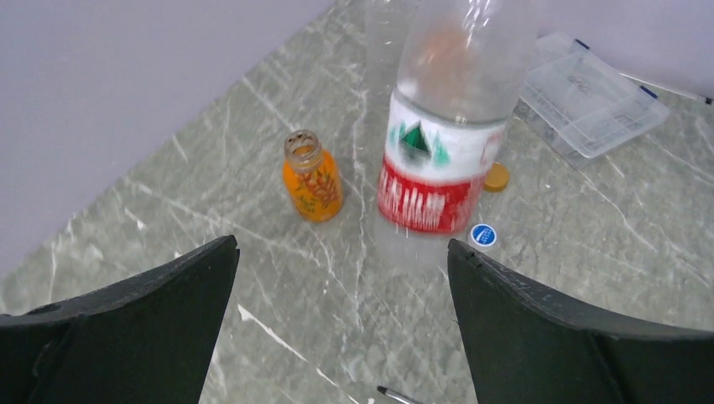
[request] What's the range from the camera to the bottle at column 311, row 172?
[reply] 38.4 centimetres
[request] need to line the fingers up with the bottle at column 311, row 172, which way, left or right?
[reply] left
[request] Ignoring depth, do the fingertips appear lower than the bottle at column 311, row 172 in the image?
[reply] yes
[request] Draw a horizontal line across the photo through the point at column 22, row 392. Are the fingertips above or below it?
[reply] above
